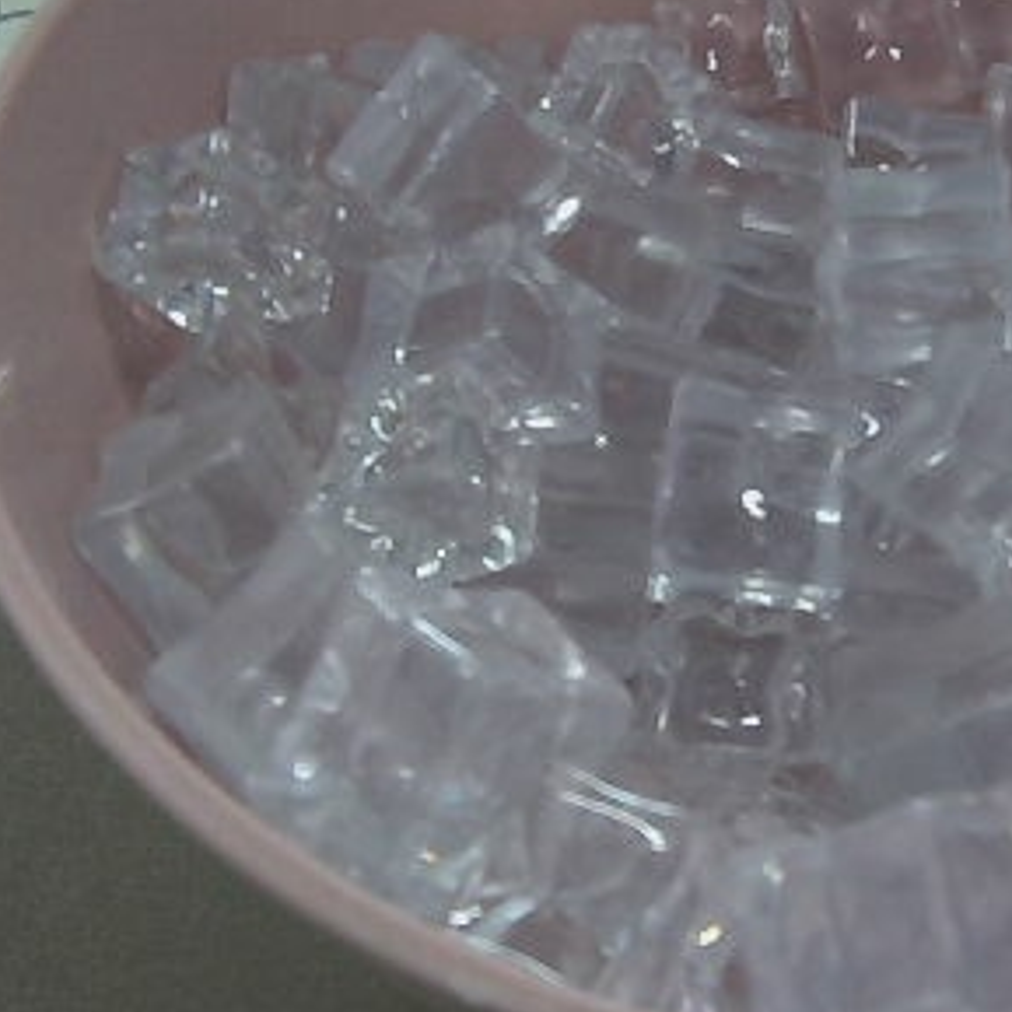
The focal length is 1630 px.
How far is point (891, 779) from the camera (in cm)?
17.5
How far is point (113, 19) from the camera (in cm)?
18.9
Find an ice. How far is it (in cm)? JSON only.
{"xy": [751, 463], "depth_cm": 19.8}
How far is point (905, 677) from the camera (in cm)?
18.1
